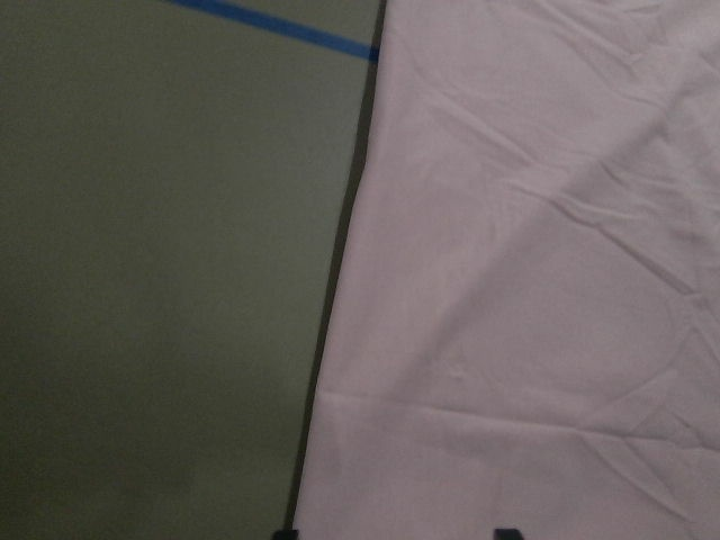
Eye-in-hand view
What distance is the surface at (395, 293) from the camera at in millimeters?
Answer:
250
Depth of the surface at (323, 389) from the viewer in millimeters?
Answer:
227
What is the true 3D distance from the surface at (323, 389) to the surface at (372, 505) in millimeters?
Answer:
52
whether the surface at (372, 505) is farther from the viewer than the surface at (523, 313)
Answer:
Nope
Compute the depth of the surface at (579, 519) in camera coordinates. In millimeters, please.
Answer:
250
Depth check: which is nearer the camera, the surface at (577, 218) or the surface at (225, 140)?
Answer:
surface at (225, 140)
